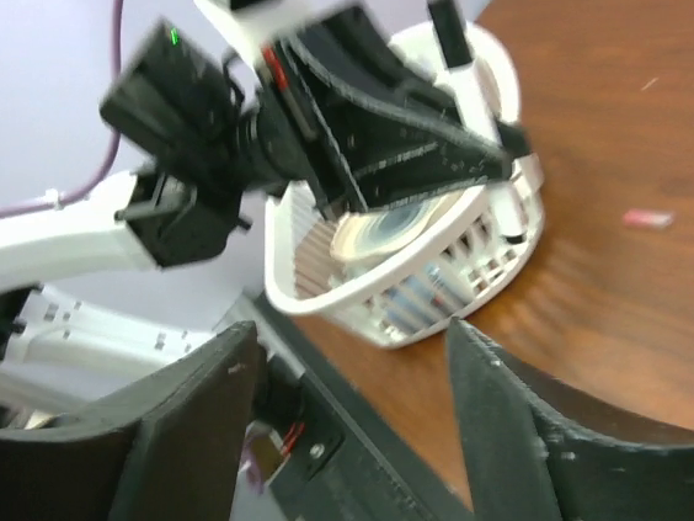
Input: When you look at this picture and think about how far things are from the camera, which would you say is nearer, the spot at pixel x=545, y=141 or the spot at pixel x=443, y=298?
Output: The closer one is the spot at pixel x=443, y=298.
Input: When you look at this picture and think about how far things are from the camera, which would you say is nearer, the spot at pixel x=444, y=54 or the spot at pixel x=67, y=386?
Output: The closer one is the spot at pixel x=444, y=54.
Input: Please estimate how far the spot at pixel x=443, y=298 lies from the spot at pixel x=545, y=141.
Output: Around 10.7 inches, point to point.
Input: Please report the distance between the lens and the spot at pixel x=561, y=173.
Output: Roughly 22.5 inches from the viewpoint.
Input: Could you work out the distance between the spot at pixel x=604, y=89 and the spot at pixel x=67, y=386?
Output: The distance is about 34.3 inches.
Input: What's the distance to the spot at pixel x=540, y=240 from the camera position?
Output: I'd say 21.2 inches.
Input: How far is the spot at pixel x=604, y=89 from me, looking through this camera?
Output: 23.5 inches from the camera.
